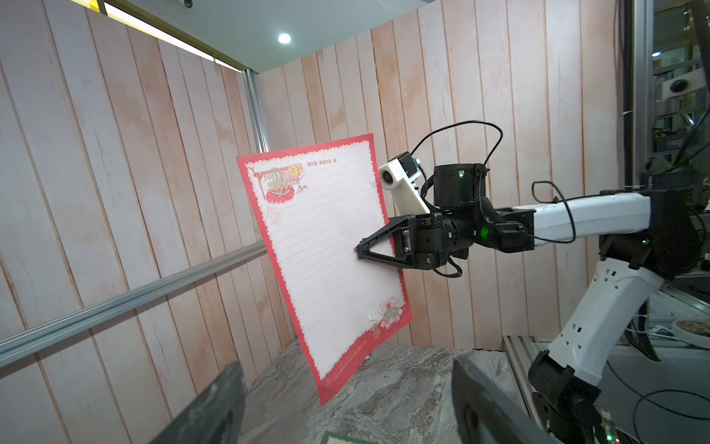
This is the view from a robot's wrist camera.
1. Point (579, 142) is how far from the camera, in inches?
It's about 23.5 inches away.
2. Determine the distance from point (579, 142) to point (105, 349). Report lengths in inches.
Roughly 43.3 inches in a straight line.
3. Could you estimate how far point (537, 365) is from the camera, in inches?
Roughly 18.4 inches.
